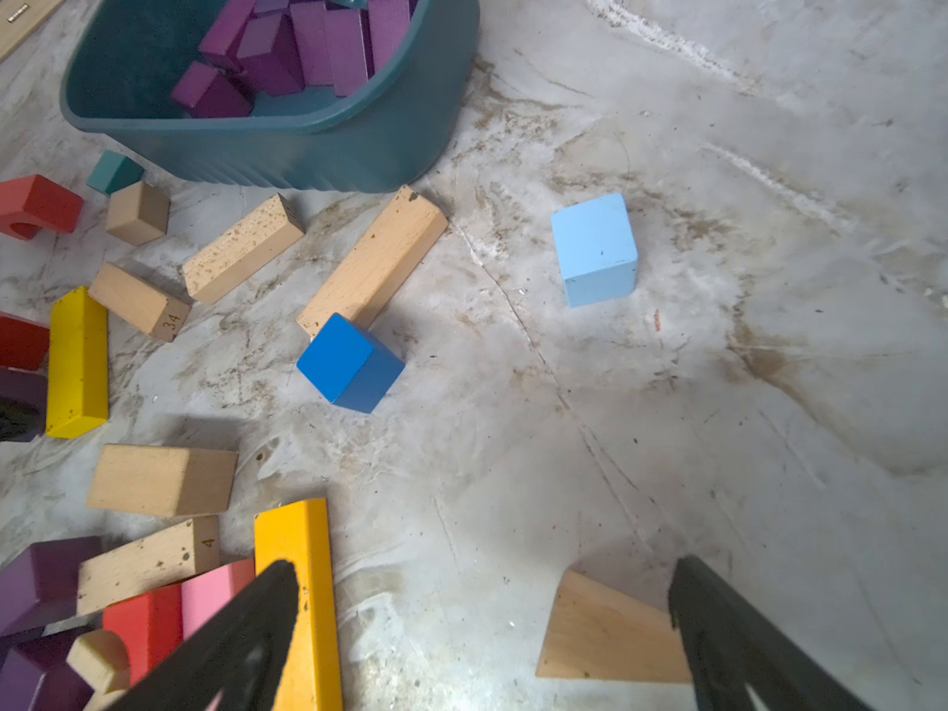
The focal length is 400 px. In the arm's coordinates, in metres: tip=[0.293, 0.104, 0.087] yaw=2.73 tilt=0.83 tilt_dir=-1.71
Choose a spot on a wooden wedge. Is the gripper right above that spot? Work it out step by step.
Wooden wedge: at (602, 641)
Where the gripper would land: (540, 547)
Gap right in the image ≈ 0.023 m
Gap up in the image ≈ -0.020 m
Image right, in the arm's axes = (cos(yaw), sin(yaw)) = (cos(2.73), sin(2.73)) = (-0.916, 0.400)
Image up, in the arm's axes = (-sin(yaw), cos(yaw)) = (-0.400, -0.916)
Move = gap right * image right + gap up * image up = 0.023 * (-0.916, 0.400) + (-0.020) * (-0.400, -0.916) = (-0.013, 0.028) m
New position = tip + move = (0.293, 0.104) + (-0.013, 0.028) = (0.280, 0.132) m
Length of the move = sqrt((-0.013)^2 + 0.028^2) = 0.031 m
Lined up (within 0.02 m)? 0.031 >= 0.02, so no
